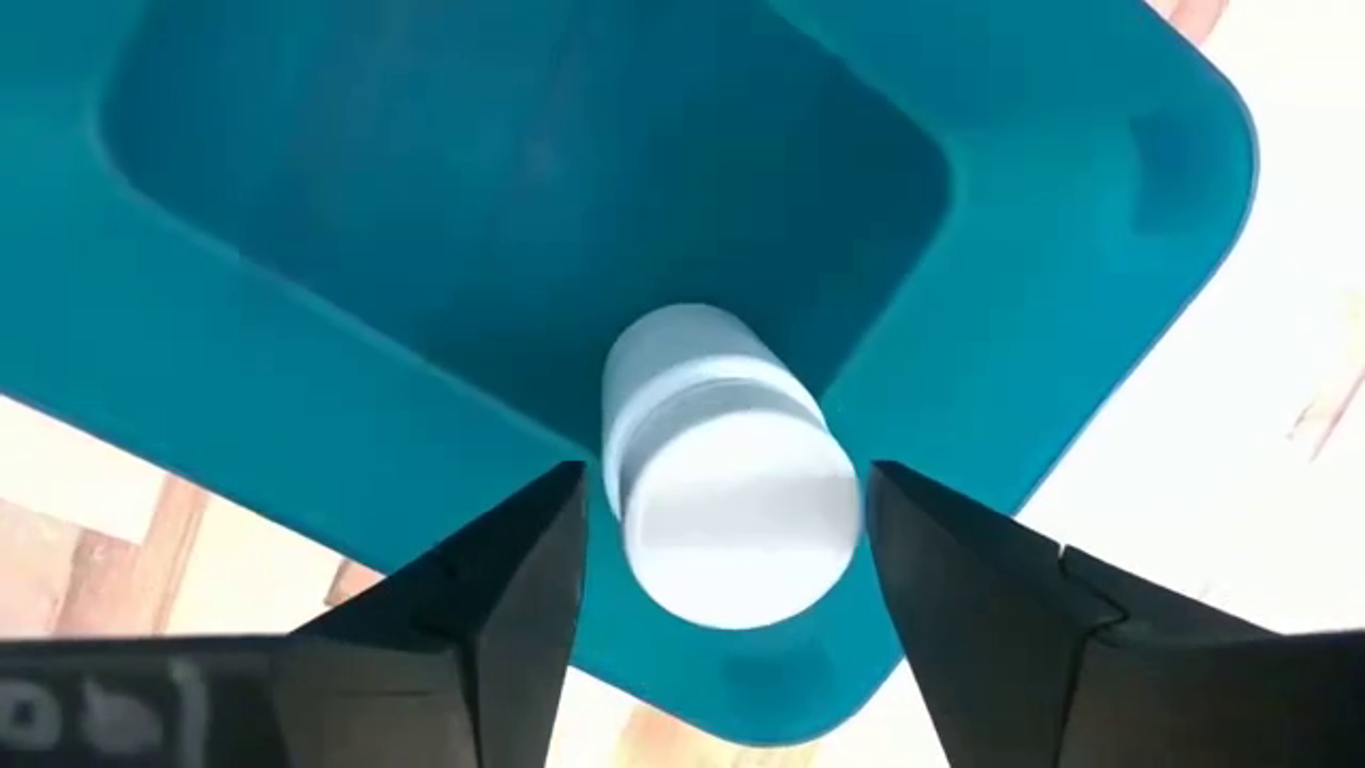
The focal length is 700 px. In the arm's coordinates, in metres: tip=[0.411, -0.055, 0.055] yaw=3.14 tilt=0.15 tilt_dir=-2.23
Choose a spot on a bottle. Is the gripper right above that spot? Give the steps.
Bottle: at (726, 474)
Spot straight below the gripper: (744, 499)
Error right in the image ≈ -0.004 m
Error up in the image ≈ 0.008 m
Image right, in the arm's axes = (cos(yaw), sin(yaw)) = (cos(3.14), sin(3.14)) = (-1.000, 0.002)
Image up, in the arm's axes = (-sin(yaw), cos(yaw)) = (-0.002, -1.000)
Move = error right × image right + error up × image up = -0.004 × (-1.000, 0.002) + 0.008 × (-0.002, -1.000) = (0.004, -0.008) m
New position = tip + move = (0.411, -0.055) + (0.004, -0.008) = (0.415, -0.063) m
Length of the move = √(0.004² + (-0.008)²) = 0.009 m
Lined up (within 0.02 m)? 0.009 < 0.02, so yes
